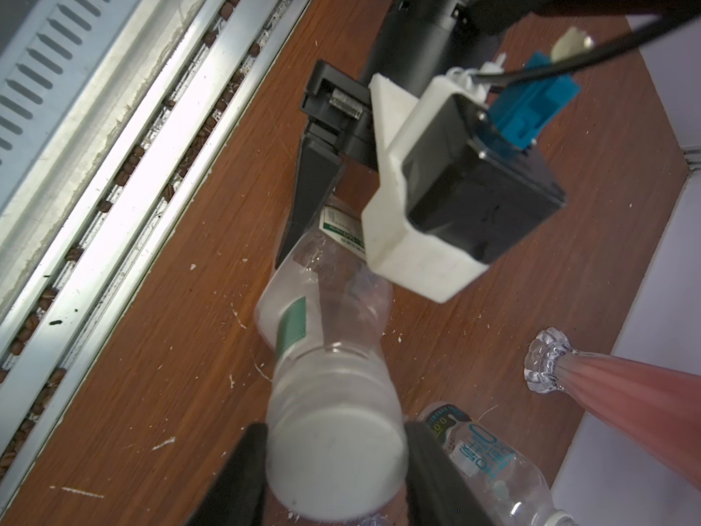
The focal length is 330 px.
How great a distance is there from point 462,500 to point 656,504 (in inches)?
26.23

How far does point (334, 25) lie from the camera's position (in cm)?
29.1

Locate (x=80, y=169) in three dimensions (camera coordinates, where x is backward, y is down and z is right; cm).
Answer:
(-20.9, -6.1, -18.8)

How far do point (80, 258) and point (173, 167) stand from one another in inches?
3.58

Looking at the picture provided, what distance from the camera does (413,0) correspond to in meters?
0.15

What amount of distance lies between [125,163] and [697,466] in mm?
549

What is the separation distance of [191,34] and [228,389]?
27.6cm

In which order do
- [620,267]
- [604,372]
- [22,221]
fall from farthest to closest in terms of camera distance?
[620,267]
[604,372]
[22,221]

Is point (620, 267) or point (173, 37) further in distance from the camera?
point (620, 267)

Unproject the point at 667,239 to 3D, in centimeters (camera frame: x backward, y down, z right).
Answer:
(-67.4, -4.3, 60.0)

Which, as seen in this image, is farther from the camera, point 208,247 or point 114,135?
point 208,247

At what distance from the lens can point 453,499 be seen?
0.07 meters

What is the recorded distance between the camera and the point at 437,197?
3.34 inches

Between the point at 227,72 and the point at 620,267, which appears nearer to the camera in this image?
the point at 227,72

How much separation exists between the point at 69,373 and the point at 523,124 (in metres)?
0.31

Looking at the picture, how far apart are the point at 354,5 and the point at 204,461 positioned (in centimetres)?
41.5

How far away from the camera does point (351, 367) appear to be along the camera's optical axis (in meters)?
0.09

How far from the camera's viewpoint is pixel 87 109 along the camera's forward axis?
0.674ft

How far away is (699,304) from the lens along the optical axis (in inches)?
23.73

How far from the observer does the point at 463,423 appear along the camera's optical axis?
0.38 meters

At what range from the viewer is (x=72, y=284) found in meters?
0.22

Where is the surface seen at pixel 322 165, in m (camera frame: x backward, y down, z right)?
(-0.157, -0.044, -0.014)

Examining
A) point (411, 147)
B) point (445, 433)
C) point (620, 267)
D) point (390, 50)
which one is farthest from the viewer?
point (620, 267)
